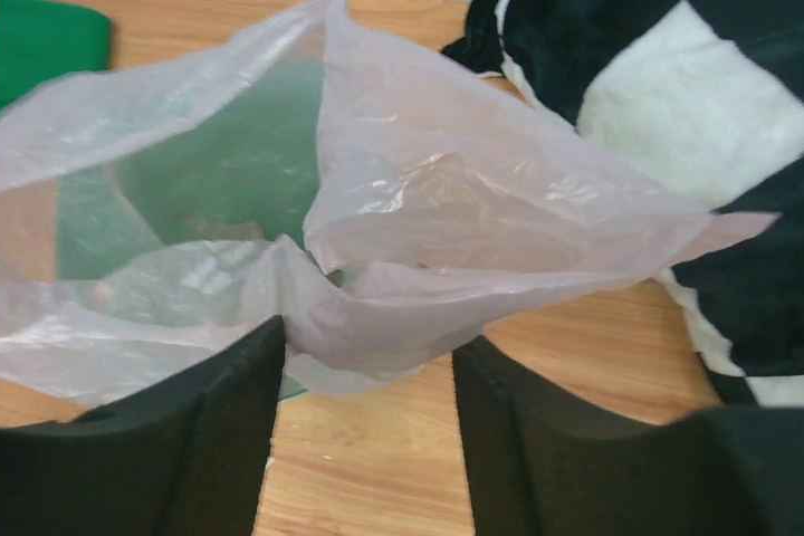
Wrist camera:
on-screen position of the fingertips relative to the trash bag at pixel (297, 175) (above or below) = below
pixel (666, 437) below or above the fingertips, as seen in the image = below
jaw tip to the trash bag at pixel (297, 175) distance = 27.6 cm
